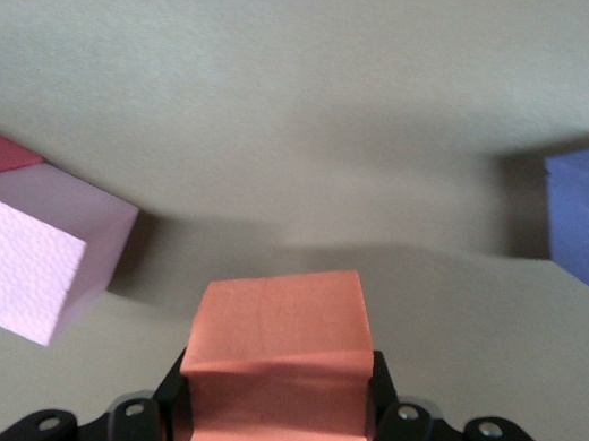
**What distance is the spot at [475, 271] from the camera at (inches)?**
10.1 in.

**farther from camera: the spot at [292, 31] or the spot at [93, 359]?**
The spot at [93, 359].

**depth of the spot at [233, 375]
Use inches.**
5.5 in.

